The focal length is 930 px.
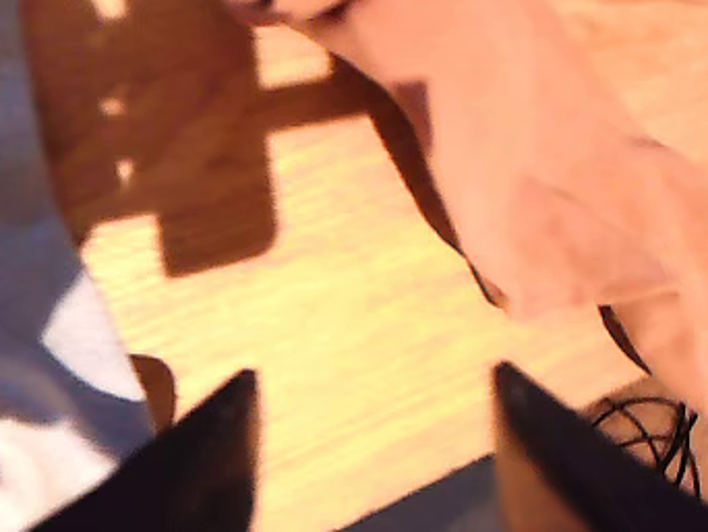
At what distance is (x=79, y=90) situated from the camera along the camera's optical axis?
0.211m

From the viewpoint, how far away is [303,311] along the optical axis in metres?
0.246

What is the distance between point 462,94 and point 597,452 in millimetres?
133

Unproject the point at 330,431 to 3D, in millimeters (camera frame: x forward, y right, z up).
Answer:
(257, -6, -44)

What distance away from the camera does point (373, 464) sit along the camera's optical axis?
265 mm

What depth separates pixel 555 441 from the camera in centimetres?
10.7

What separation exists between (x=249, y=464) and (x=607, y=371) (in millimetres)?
195

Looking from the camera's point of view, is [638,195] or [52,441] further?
[638,195]

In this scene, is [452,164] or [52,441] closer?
[52,441]

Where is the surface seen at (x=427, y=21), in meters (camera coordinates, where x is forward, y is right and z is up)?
(0.204, 0.016, 0.054)

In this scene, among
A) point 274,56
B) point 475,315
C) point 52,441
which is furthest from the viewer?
point 475,315

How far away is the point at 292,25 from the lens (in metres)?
0.216

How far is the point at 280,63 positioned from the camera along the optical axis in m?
0.230

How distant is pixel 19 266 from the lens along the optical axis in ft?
0.649

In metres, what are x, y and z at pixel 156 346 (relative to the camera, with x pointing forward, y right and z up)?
(0.231, -0.048, -0.020)

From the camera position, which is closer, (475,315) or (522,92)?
(522,92)

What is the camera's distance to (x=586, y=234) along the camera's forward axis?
0.886 ft

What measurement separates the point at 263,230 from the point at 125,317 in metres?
0.040

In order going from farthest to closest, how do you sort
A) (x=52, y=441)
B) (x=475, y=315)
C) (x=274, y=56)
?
(x=475, y=315), (x=274, y=56), (x=52, y=441)

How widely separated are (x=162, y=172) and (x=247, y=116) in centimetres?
2.5

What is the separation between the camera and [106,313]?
21.1cm

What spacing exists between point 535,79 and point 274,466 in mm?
123
